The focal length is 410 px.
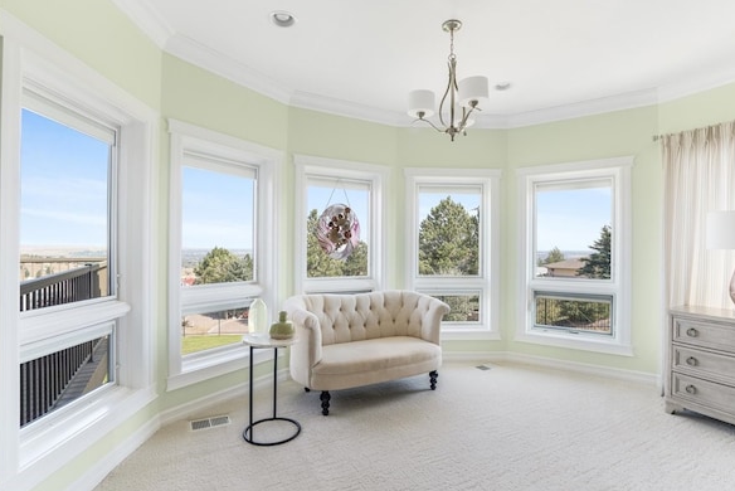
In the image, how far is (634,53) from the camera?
3.12 metres

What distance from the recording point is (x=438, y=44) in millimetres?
3006

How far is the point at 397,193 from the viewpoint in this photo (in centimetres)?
462

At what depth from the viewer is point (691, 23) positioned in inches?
105

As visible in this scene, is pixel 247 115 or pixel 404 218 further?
pixel 404 218

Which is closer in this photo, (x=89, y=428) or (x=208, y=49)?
(x=89, y=428)

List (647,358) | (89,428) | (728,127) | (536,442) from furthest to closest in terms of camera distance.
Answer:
(647,358) > (728,127) > (536,442) > (89,428)

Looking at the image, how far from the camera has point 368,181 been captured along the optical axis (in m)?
4.65

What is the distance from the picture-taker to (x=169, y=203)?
2986 millimetres

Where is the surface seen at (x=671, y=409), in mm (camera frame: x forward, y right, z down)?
(3261, 2409, 1299)

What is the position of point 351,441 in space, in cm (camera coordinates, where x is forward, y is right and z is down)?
(281, -11, 133)

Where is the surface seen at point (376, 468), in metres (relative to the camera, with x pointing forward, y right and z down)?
(2.48, 0.06, 1.33)

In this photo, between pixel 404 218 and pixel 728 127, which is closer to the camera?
pixel 728 127

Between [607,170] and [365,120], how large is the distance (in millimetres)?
2583

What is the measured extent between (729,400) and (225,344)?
3903 millimetres

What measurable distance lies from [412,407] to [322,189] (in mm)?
2354

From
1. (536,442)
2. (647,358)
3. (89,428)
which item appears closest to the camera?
(89,428)

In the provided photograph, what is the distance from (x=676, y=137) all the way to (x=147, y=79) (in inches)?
172

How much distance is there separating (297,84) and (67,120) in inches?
80.8

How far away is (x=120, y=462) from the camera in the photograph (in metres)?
2.46

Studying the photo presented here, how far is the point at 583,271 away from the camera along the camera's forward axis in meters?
4.42

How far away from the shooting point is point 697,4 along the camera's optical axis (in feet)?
8.07

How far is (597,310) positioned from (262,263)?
138 inches
